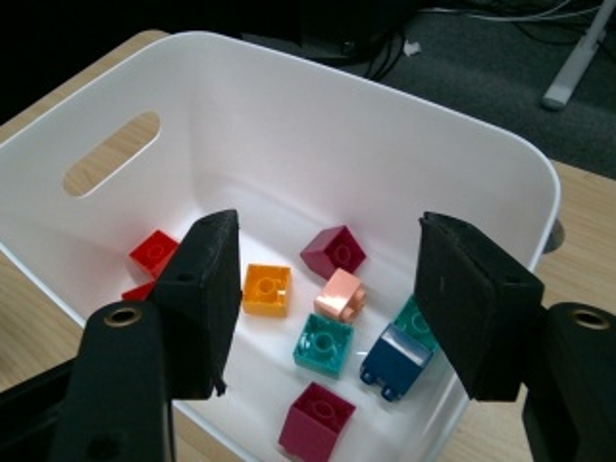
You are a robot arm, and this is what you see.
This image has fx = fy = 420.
Quick check: width of the magenta block located at (332,253) in inches?
1.6 inches
what is distance between the white bin located at (291,143) and the magenta block located at (332,253)
(Unit: inches)
3.4 inches
Distance of the magenta block located at (332,253) from the lens in inches?
12.2 inches
